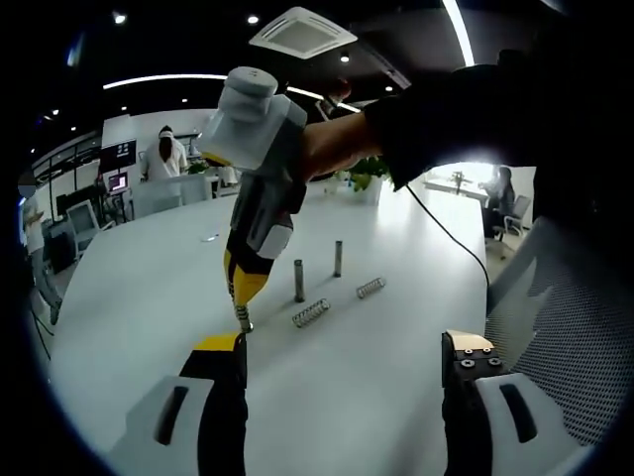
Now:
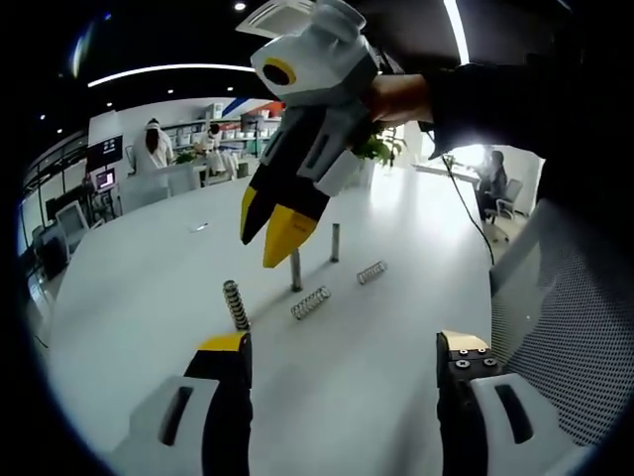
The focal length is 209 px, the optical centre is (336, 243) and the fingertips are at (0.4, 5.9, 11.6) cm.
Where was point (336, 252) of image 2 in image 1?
[338, 268]
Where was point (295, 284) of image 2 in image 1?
[298, 295]
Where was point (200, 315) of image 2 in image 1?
[205, 321]
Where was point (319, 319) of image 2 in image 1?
[320, 329]
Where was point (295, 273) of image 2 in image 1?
[298, 285]
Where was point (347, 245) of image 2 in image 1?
[348, 261]
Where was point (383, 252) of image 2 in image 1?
[383, 269]
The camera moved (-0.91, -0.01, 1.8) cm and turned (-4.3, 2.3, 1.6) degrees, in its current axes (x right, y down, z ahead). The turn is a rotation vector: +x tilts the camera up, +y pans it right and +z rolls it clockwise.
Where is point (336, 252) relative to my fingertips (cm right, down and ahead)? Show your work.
Match in image 1: (338, 268)
Lens distortion: small
Corrected for the turn = (338, 268) rotated by (4.3, -2.3, -1.6) degrees = (330, 252)
Shift in x = 330 - 336 = -6 px, too small to triangulate
Estimated depth ≈ 31.1 cm
Right of the camera = (x - centre x) × depth / focal length = (336 - 336) × 31.1 / 209 = 0.0 cm
Down from the camera = (y - centre y) × depth / focal length = (252 - 243) × 31.1 / 209 = 1.3 cm
From the fingertips = (right, down, depth) - fingertips = (0.0, 1.3, 31.1) - (0.4, 5.9, 11.6) = (-0.4, -4.6, 19.5) cm
Between the fingers? no
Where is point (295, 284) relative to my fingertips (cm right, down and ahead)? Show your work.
Match in image 1: (298, 295)
Lens distortion: small
Corrected for the turn = (298, 295) rotated by (4.3, -2.3, -1.6) degrees = (291, 280)
Shift in x = 291 - 295 = -4 px, too small to triangulate
Estimated depth ≈ 24.6 cm
Right of the camera = (x - centre x) × depth / focal length = (295 - 336) × 24.6 / 209 = -4.8 cm
Down from the camera = (y - centre y) × depth / focal length = (284 - 243) × 24.6 / 209 = 4.8 cm
From the fingertips = (right, down, depth) - fingertips = (-4.8, 4.8, 24.6) - (0.4, 5.9, 11.6) = (-5.2, -1.1, 13.0) cm
Between the fingers? no
